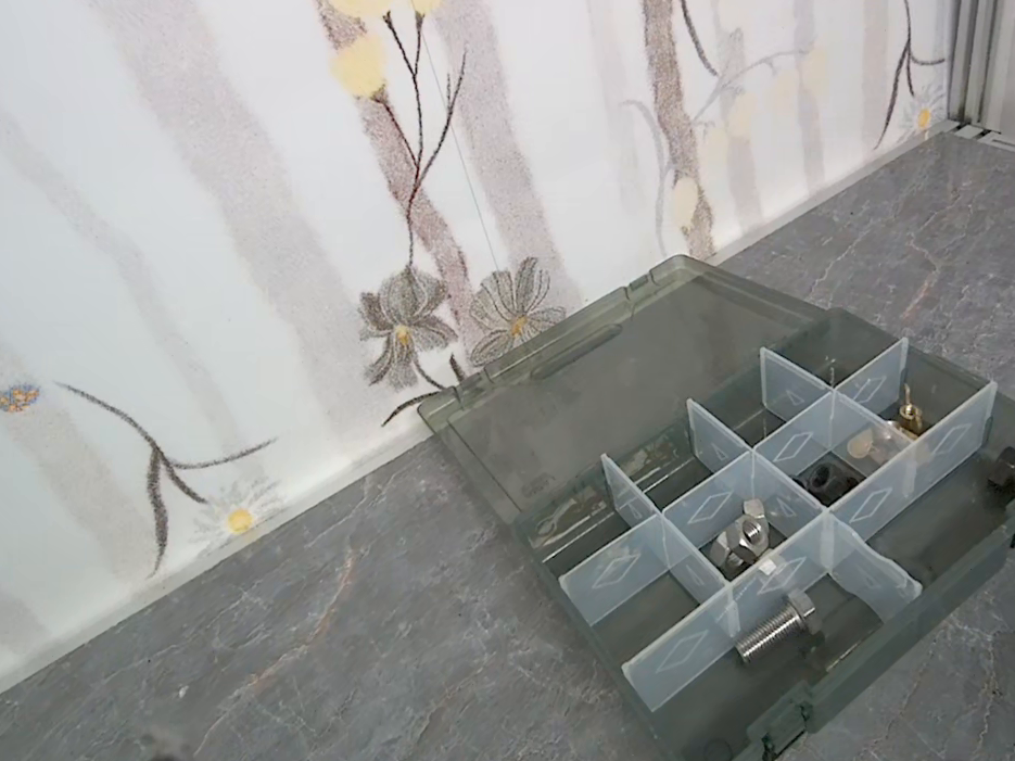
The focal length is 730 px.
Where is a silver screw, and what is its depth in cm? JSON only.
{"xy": [798, 614], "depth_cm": 40.6}
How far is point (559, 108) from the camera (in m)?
0.600
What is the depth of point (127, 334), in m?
0.506
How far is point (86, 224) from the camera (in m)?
0.466
